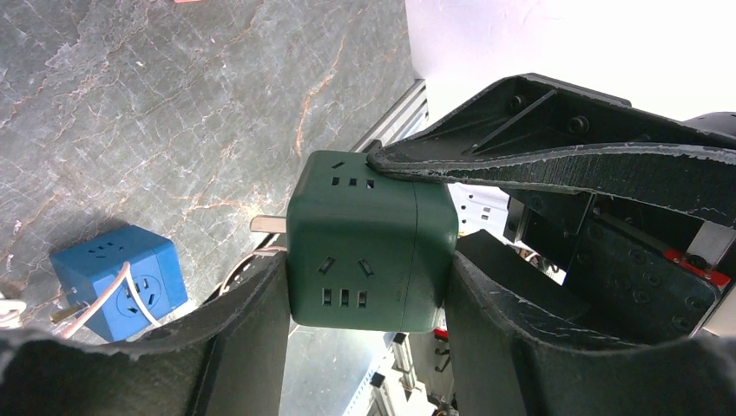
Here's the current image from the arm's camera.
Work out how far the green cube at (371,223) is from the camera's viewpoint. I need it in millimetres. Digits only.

121

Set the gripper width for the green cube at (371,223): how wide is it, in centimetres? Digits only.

5.5

